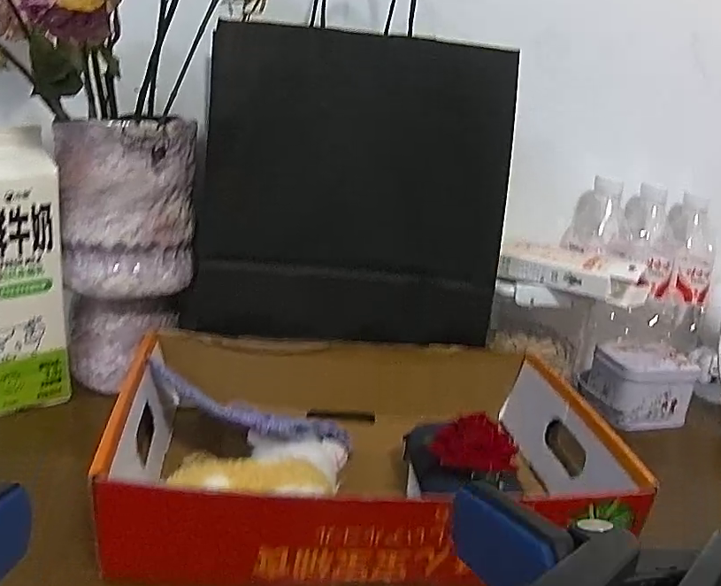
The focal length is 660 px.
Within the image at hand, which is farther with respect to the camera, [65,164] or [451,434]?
[65,164]

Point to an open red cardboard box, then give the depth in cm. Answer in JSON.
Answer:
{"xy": [333, 545], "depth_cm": 33.2}

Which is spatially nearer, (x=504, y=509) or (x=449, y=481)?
(x=504, y=509)

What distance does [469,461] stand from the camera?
0.40 meters

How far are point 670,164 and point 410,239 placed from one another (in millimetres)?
360

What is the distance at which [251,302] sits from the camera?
0.55 m

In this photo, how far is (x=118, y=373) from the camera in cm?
54.1

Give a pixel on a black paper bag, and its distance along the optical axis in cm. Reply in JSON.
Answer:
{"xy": [352, 186], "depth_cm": 53.4}

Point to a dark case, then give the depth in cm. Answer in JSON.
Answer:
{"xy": [425, 460], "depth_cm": 44.3}

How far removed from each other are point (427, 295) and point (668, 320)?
31.6cm

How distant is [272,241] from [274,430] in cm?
18.5

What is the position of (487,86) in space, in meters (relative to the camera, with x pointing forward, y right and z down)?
(0.516, 0.108, -0.167)

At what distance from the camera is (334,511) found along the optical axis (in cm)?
32.5

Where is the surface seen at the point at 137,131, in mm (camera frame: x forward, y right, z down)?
(478, -168, -126)

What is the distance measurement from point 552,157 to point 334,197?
0.27 metres

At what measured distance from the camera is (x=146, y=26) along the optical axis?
1.874 ft

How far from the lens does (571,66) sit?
0.64m

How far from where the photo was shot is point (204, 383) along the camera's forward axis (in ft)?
1.74

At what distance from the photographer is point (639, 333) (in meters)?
0.68

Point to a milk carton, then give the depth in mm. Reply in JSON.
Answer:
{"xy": [15, 274], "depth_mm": 463}

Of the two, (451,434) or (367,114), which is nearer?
(451,434)
